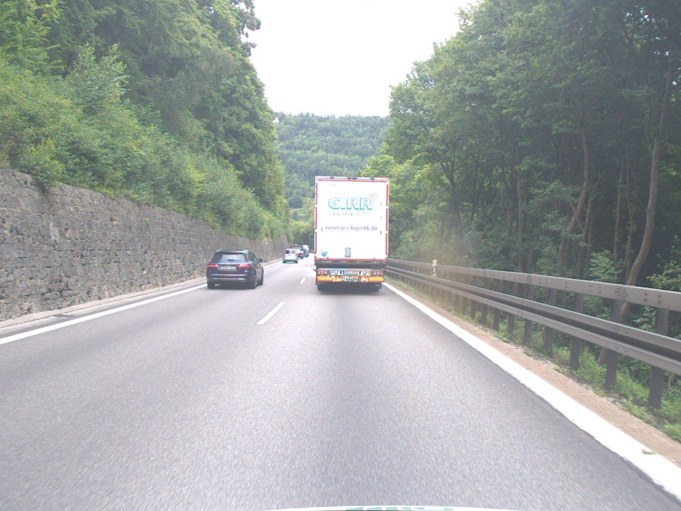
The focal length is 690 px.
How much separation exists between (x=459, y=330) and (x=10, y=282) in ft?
29.9

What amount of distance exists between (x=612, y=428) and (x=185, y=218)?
29.8 m

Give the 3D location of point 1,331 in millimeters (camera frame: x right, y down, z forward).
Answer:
(-5996, 1292, 12395)

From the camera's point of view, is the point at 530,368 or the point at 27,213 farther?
the point at 27,213

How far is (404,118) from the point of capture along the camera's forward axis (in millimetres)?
42393

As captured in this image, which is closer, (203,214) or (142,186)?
(142,186)

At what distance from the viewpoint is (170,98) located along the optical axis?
44.5 metres

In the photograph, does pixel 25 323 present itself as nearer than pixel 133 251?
Yes

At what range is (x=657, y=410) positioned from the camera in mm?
7289

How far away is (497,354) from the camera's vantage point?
1019 cm

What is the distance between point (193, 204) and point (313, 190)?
574 inches

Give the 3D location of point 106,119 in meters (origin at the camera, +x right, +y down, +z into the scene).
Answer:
(-8.36, -4.65, 24.88)

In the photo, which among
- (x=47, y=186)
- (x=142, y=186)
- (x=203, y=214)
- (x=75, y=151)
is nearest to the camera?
(x=47, y=186)

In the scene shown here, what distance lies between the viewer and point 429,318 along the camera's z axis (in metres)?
15.6

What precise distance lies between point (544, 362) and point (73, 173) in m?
15.0

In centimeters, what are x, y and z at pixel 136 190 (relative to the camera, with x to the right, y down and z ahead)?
(-767, -234, 2612)

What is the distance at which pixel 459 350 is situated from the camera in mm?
10629

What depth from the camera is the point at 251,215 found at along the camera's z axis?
64.9 m

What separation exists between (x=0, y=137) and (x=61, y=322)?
4629 millimetres

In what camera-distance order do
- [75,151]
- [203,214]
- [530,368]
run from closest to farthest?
[530,368]
[75,151]
[203,214]

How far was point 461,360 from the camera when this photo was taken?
9701 mm

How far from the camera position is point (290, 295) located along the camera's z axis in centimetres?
2305

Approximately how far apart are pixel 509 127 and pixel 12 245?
78.1 feet
